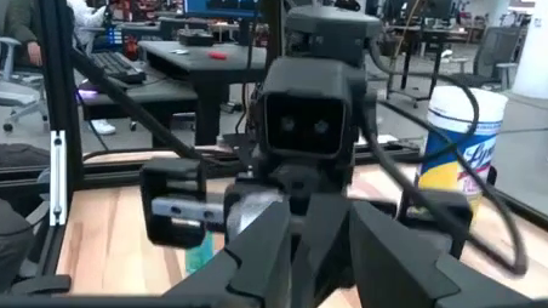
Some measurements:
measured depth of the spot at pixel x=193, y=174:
9.0 inches
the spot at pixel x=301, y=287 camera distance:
6.8 inches
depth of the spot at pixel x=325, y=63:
8.7 inches
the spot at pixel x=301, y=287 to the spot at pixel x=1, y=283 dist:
51.0 inches
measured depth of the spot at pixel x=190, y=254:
19.2 inches
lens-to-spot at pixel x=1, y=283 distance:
45.1 inches
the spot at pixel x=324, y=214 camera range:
7.7 inches
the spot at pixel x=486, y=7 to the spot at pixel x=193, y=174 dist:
253.4 inches
